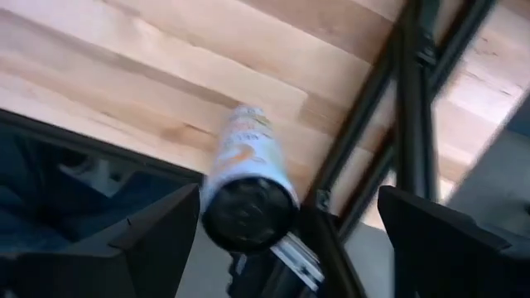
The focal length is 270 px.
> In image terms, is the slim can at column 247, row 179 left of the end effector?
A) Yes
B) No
A
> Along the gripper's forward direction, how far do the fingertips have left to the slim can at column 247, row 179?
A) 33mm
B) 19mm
A
